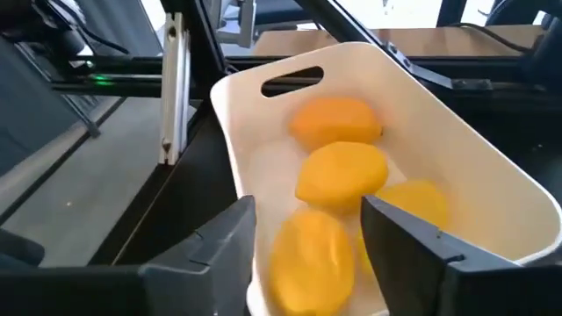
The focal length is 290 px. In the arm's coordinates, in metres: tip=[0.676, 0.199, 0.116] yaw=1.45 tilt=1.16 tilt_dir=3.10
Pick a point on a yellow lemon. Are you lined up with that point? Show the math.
Yellow lemon: at (313, 253)
Spot straight below the gripper: (324, 278)
Gap right in the image ≈ -0.006 m
Gap up in the image ≈ 0.014 m
Image right, in the arm's axes = (cos(yaw), sin(yaw)) = (cos(1.45), sin(1.45)) = (0.121, 0.993)
Image up, in the arm's axes = (-sin(yaw), cos(yaw)) = (-0.993, 0.121)
Move = gap right × image right + gap up × image up = -0.006 × (0.121, 0.993) + 0.014 × (-0.993, 0.121) = (-0.015, -0.004) m
Goal = tip + move = (0.676, 0.199) + (-0.015, -0.004) = (0.661, 0.195) m
Distance to move = √((-0.015)² + (-0.004)²) = 0.016 m
Lined up (within 0.02 m)? 0.016 < 0.02, so yes
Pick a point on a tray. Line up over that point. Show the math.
Tray: at (457, 158)
Spot straight below the gripper: (324, 278)
Gap right in the image ≈ 0.086 m
Gap up in the image ≈ 0.058 m
Image right, in the arm's axes = (cos(yaw), sin(yaw)) = (cos(1.45), sin(1.45)) = (0.121, 0.993)
Image up, in the arm's axes = (-sin(yaw), cos(yaw)) = (-0.993, 0.121)
Move = gap right × image right + gap up × image up = 0.086 × (0.121, 0.993) + 0.058 × (-0.993, 0.121) = (-0.047, 0.092) m
Goal = tip + move = (0.676, 0.199) + (-0.047, 0.092) = (0.629, 0.291) m
Distance to move = √((-0.047)² + 0.092²) = 0.103 m
Lined up already (within 0.02 m)? 0.103 ≥ 0.02, so no
